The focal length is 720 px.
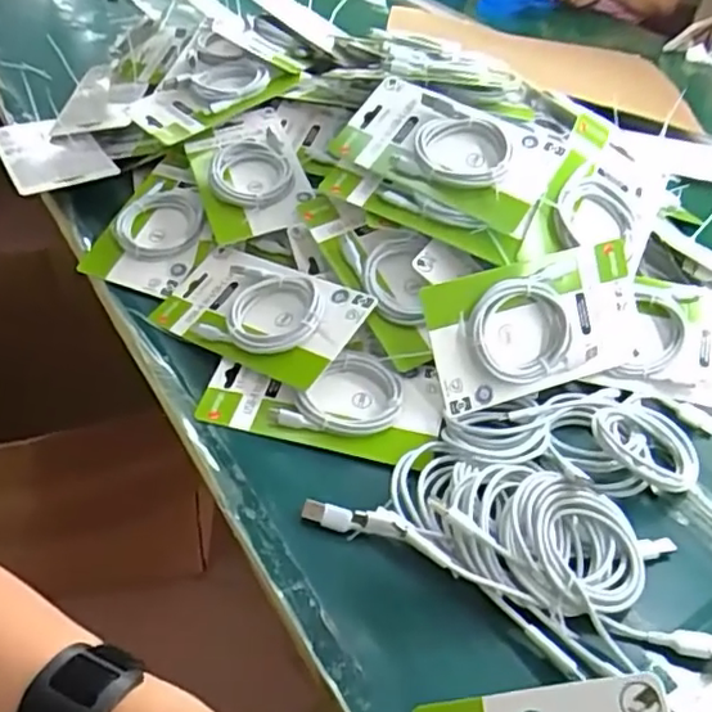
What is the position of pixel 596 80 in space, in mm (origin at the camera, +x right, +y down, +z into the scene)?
(464, -531, 1381)

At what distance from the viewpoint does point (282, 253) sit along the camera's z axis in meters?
0.647

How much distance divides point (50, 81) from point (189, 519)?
2.182 ft

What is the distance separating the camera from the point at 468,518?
1.432ft

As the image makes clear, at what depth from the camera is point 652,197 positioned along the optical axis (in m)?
0.640

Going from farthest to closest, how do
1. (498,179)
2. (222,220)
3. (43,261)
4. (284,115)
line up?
(43,261) → (284,115) → (222,220) → (498,179)

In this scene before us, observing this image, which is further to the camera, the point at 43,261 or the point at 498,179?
the point at 43,261

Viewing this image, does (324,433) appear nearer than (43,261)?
Yes

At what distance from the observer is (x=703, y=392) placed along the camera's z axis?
1.910ft

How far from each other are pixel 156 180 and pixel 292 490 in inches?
15.02

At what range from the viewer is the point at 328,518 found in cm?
46.6

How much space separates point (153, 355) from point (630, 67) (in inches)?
45.68

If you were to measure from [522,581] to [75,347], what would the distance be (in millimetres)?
979

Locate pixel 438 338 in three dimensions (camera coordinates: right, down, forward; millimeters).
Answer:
(62, -13, 534)

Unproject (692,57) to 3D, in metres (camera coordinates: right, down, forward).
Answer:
(0.647, -0.575, 1.379)

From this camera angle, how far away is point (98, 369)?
1.258m

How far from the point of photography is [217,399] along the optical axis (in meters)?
0.551

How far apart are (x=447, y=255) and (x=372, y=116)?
0.496 ft

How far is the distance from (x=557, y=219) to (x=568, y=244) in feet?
0.088

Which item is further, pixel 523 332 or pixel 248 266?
pixel 248 266

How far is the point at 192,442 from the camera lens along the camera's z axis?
1.680ft

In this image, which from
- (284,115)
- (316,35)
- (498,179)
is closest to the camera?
(498,179)

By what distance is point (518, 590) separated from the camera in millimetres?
427
